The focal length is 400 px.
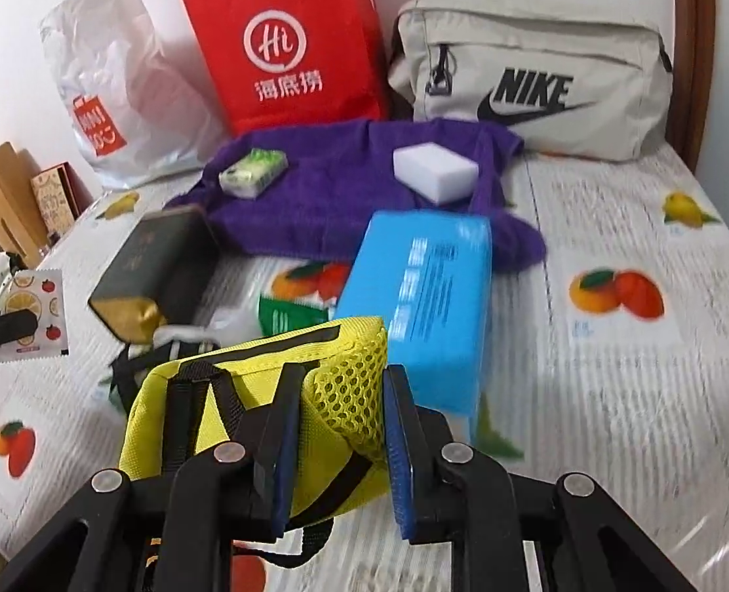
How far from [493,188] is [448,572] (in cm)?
30.6

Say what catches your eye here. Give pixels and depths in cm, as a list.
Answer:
- tablecloth [663,417]: 19.9 cm
- yellow pouch [261,374]: 13.5 cm

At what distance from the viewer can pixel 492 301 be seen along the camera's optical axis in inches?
11.54

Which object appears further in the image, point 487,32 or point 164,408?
point 487,32

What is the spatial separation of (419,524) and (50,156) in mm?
1110

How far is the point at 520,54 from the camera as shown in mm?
368

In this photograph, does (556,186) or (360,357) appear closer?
(360,357)

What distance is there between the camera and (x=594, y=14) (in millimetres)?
327

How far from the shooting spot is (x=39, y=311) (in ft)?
0.72

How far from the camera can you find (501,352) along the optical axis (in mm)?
262

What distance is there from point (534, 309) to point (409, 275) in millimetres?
107

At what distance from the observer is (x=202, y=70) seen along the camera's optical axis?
0.57 meters

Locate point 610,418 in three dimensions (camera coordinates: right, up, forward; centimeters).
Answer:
(15.3, -7.8, 21.1)

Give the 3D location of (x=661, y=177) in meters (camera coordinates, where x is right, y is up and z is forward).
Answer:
(0.350, 0.130, 0.365)

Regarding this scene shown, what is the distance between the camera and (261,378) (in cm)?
13.4

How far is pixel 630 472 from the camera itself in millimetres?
183

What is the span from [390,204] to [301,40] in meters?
0.25

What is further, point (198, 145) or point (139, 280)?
point (198, 145)
